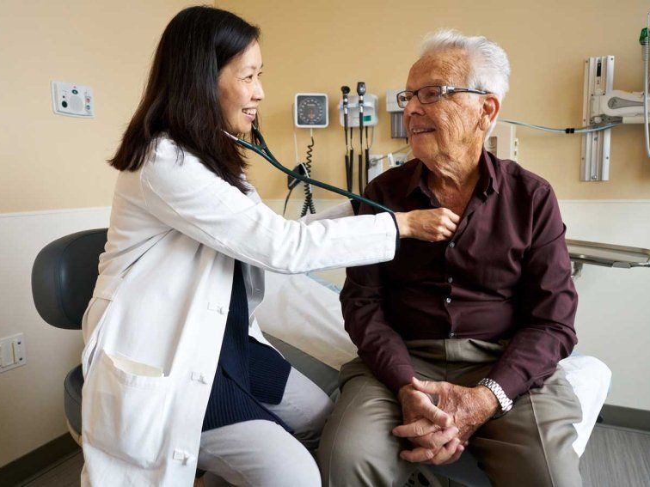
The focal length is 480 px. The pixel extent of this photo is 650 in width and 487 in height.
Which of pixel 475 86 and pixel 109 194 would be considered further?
pixel 109 194

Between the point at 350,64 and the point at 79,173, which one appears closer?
the point at 79,173

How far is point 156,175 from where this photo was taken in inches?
37.5

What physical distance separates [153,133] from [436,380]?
2.82 feet

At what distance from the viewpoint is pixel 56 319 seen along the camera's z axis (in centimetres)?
124

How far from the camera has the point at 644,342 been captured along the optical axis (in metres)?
1.89

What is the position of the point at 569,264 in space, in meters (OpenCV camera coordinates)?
(0.60, 0.05, 1.16)

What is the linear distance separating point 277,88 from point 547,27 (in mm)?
1307

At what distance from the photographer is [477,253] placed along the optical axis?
114 cm

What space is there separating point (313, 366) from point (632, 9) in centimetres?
175

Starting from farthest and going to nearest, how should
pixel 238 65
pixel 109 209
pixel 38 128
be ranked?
pixel 109 209 → pixel 38 128 → pixel 238 65

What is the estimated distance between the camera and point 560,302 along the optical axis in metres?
1.10

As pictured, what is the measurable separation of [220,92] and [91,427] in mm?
756

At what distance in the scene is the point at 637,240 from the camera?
6.05 feet

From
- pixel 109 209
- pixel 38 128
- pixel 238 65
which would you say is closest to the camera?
pixel 238 65

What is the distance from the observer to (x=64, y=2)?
1785mm

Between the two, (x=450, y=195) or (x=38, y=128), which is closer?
(x=450, y=195)

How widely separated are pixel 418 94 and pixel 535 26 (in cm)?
107

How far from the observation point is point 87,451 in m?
0.93

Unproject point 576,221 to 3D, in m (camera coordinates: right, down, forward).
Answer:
(1.03, -0.09, 1.93)

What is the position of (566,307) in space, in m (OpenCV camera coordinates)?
(0.56, 0.15, 1.10)

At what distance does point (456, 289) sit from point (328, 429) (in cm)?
45

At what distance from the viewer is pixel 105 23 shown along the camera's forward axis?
1.97 meters
